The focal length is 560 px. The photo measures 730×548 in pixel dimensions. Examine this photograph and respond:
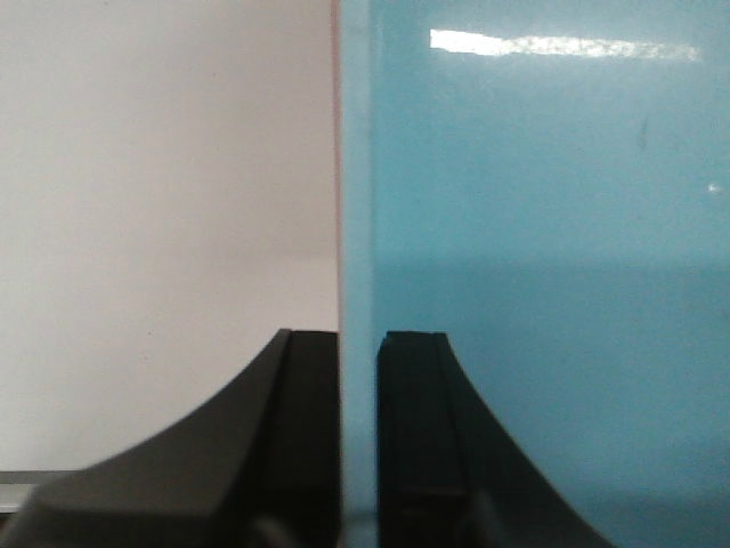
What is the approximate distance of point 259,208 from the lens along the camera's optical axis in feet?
0.95

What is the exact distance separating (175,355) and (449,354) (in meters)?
0.23

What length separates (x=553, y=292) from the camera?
17.6 cm

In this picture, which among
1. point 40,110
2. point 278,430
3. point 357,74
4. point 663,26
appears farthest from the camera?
point 40,110

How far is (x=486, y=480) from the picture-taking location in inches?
2.65

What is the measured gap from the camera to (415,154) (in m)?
0.17

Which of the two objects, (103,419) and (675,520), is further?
(103,419)

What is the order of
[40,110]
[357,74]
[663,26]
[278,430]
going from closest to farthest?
[278,430], [357,74], [663,26], [40,110]

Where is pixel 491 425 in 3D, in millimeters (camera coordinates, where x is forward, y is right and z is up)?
(81, 20, -25)

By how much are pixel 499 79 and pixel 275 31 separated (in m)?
0.15

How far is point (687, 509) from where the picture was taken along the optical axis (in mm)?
178

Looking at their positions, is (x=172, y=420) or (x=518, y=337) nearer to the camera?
(x=518, y=337)

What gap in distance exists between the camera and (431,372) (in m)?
0.09

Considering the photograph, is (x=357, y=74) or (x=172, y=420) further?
(x=172, y=420)

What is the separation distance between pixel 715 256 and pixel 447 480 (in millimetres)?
153

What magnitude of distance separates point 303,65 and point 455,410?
0.23 m

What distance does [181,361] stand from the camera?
29.8 cm

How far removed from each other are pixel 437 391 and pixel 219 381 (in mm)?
234

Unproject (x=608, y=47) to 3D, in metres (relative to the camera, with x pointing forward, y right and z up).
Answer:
(0.164, 0.074, 0.058)

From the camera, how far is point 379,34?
0.531 ft

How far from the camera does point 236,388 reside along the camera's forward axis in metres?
0.09

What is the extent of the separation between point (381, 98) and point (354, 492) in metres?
0.12

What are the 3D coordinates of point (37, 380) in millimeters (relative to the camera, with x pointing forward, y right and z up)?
(293, -162, -68)
